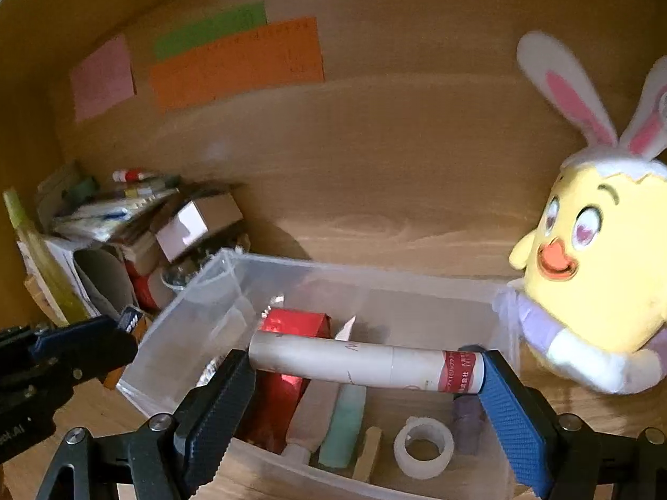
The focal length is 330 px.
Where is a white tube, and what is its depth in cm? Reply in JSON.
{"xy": [308, 358], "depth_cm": 10.9}
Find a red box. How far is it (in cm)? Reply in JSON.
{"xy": [263, 427], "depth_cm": 21.8}
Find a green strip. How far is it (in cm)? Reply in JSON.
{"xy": [246, 17], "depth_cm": 22.5}
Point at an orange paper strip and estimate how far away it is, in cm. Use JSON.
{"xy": [281, 53], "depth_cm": 24.7}
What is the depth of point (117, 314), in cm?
29.3
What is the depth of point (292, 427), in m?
0.214
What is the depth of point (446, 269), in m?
0.353
